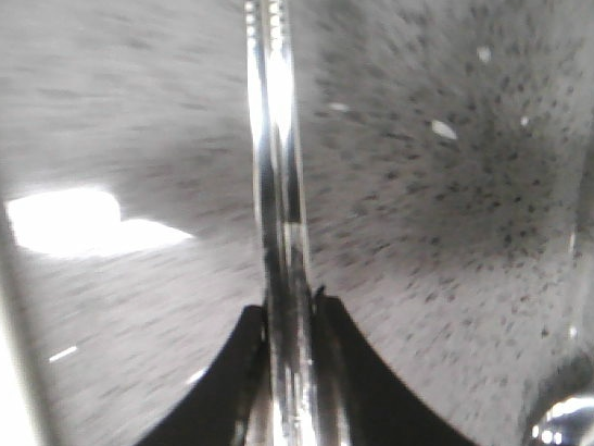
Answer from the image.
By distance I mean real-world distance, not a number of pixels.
So how far is point (230, 416) from point (444, 89)?
10.9 cm
Of point (444, 89) and point (230, 416), is the latter farther from the camera? (yes/no)
no
checking depth order, point (593, 317) or point (66, 136) nearer the camera?
point (66, 136)
What's the distance between point (133, 293) and point (190, 433)?
9.7 cm
Camera-to-point (190, 433) range?
7.0 cm
